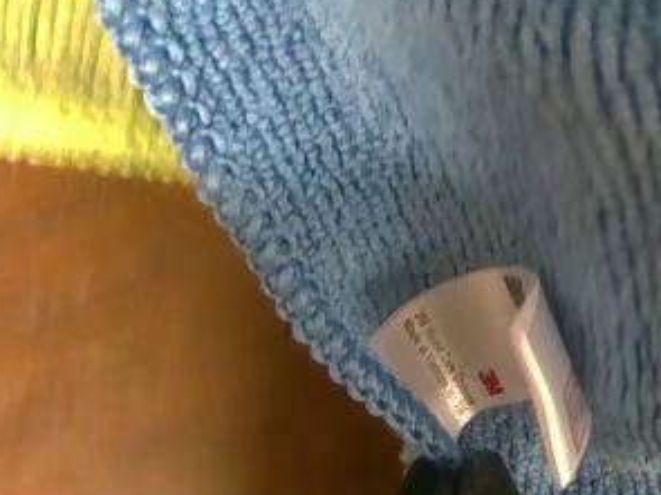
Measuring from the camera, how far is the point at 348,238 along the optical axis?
0.308ft

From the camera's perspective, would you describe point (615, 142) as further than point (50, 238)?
No

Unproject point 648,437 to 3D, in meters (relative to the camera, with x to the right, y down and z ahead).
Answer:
(0.041, 0.024, 0.088)

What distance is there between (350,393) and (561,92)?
0.152ft

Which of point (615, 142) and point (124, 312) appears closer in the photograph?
point (615, 142)

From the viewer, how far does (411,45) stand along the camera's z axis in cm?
8.7

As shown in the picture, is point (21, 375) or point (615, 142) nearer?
point (615, 142)

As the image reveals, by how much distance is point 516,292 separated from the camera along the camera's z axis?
89mm

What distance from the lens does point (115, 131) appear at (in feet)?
0.312

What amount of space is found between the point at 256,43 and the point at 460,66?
2.5cm

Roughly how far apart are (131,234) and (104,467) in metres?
0.031

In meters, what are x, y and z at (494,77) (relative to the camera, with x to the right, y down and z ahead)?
(0.019, -0.020, 0.084)

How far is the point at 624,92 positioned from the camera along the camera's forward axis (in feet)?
0.258

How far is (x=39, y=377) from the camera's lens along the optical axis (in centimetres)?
10.3

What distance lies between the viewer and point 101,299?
0.336 ft

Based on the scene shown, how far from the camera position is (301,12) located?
8.9 cm

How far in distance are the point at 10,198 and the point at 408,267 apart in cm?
5.4

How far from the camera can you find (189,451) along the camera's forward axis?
10.0 cm

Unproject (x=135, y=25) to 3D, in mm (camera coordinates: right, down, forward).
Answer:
(-22, -26, 88)
